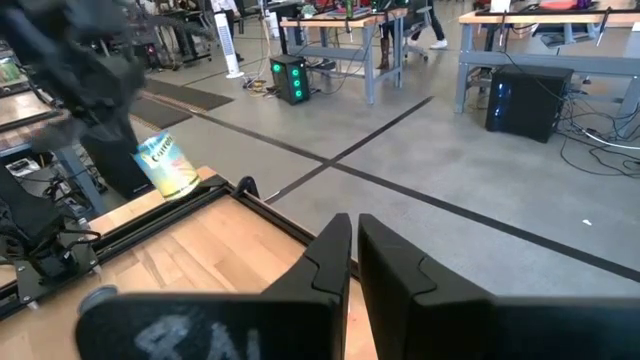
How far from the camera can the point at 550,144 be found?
8.216 feet

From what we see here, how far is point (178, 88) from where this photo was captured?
5.235m

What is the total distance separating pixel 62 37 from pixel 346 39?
165.97 inches

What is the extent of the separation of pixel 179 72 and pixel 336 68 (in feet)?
11.464

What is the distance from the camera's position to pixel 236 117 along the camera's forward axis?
3819 millimetres

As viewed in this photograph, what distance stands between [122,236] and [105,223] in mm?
101

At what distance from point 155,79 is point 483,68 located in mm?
5046

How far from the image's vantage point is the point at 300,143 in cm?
302.6

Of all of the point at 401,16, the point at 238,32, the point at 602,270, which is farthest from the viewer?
the point at 238,32

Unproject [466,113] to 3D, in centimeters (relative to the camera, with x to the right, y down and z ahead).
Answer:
(146.2, -63.6, 316.4)

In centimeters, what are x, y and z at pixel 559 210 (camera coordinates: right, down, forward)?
(142.0, 19.3, 187.4)

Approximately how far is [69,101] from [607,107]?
368.7 centimetres

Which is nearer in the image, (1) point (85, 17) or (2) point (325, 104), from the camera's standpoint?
(1) point (85, 17)

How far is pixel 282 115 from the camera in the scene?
3.714m

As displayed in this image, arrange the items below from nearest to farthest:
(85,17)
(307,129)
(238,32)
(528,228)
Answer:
(85,17), (528,228), (307,129), (238,32)

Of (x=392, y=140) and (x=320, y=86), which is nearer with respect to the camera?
(x=392, y=140)

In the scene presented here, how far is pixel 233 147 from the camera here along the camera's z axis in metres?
3.135

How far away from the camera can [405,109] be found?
3.420 metres

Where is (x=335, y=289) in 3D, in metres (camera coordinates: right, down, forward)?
(0.003, 0.021, 0.060)

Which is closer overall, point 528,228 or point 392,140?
point 528,228

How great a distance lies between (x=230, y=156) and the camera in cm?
297.6

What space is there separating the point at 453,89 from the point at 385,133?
137.1 cm

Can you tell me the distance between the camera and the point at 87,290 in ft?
1.973
